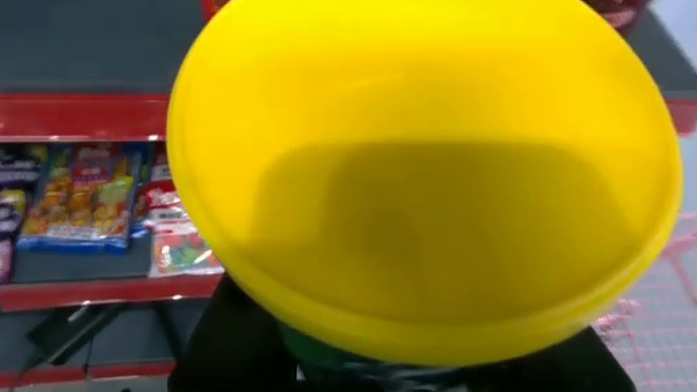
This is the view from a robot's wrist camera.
Judging from the image, how far is the surface at x=53, y=290 from the surface at x=171, y=216 in mm? No need to be exact. Spell it out.
Answer: two hundred eleven millimetres
Estimate how far from the lens the surface at x=53, y=290 is. [mm] No need to be exact. Spell it out.
Answer: six hundred seventy-four millimetres
Range to the surface at x=171, y=216 in mm? No need to be exact. Spell it out.
Answer: seven hundred twelve millimetres
Depth estimate for the surface at x=37, y=85, please. [mm] No need to be exact. Spell it out.
Answer: three hundred forty-one millimetres
Say the depth of the surface at x=54, y=200. [mm] No need to be exact. Spell it out.
Answer: seven hundred one millimetres
Estimate depth: the surface at x=158, y=173. [mm] No need to be exact. Spell it out.
Answer: seven hundred seventy-two millimetres
